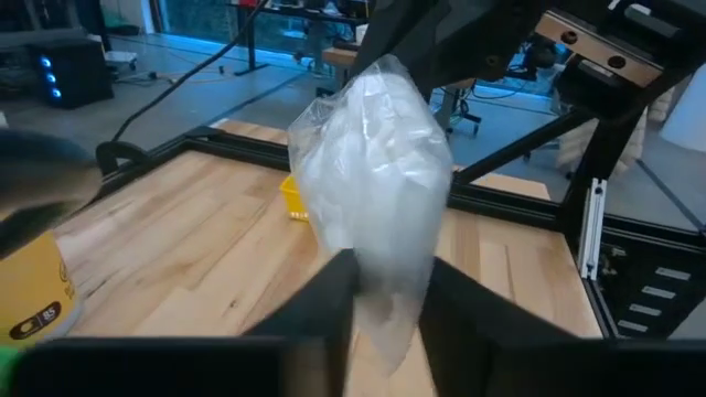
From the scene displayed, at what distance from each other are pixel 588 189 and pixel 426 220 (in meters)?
0.574

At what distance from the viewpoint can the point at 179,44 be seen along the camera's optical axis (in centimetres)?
467.8

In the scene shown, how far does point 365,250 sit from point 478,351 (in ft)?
0.130

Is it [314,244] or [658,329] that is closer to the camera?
[314,244]

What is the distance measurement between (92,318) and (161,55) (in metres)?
4.883

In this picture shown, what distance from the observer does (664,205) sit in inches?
96.26

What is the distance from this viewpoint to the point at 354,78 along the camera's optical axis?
12.5cm

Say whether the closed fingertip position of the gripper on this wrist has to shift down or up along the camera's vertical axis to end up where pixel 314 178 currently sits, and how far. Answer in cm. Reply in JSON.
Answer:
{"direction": "up", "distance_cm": 2.7}

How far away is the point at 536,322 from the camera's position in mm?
64

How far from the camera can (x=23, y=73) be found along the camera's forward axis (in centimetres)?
300.4

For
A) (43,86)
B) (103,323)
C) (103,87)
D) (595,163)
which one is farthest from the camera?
(103,87)

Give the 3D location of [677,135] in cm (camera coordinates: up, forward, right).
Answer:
(61.6, 326.1, 297.6)

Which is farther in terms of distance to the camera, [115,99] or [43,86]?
[115,99]

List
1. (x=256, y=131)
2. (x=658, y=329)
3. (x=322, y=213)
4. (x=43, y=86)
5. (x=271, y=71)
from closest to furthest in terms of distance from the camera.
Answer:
(x=322, y=213) < (x=658, y=329) < (x=256, y=131) < (x=43, y=86) < (x=271, y=71)

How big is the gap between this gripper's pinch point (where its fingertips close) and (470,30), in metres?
0.096

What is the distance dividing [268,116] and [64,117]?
1.596 m

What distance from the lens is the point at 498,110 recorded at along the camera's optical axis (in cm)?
392.0

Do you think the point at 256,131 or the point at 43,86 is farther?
the point at 43,86

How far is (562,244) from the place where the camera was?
0.569m

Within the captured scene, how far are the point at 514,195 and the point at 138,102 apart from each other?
3599 millimetres

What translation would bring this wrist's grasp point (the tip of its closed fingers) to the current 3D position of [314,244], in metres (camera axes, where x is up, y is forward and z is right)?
(-0.042, 0.404, -0.068)

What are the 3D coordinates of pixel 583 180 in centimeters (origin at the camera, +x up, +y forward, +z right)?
(3.4, 55.1, 35.4)

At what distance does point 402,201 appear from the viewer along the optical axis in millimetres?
85

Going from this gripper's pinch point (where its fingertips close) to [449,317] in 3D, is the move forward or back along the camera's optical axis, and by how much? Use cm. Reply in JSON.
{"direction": "back", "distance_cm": 3.4}

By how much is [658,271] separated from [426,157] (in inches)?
27.11

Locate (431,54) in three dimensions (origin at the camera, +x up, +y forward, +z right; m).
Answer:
(0.054, 0.131, 0.028)

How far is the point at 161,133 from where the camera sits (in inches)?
108.03
